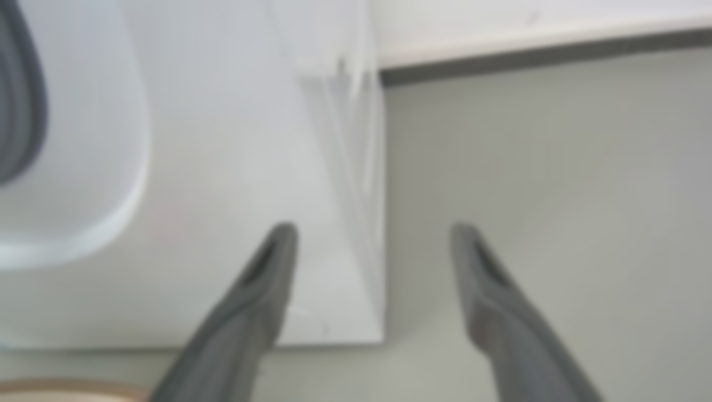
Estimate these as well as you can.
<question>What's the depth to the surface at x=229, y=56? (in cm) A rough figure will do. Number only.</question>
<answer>19</answer>
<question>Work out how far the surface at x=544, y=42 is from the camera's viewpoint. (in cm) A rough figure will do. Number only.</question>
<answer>75</answer>
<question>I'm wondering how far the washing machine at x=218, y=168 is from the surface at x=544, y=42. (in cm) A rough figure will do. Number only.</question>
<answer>74</answer>
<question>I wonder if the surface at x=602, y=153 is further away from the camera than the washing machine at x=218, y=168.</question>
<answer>yes</answer>
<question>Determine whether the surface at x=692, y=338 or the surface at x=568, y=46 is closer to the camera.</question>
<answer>surface at x=692, y=338</answer>
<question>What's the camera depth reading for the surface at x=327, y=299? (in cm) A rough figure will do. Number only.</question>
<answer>37</answer>
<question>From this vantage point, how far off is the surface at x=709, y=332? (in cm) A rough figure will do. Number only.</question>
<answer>41</answer>
